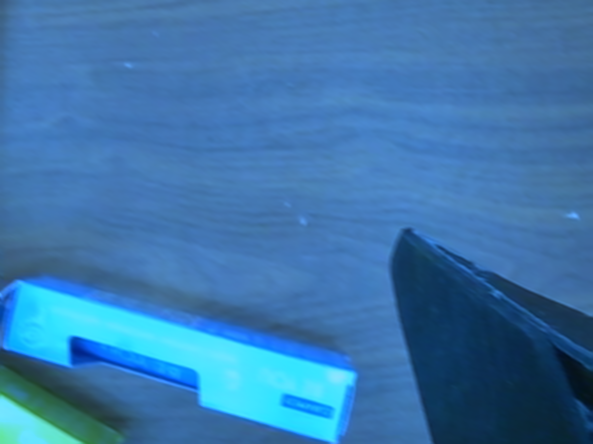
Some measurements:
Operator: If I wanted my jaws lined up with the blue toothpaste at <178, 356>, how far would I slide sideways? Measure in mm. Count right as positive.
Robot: -8
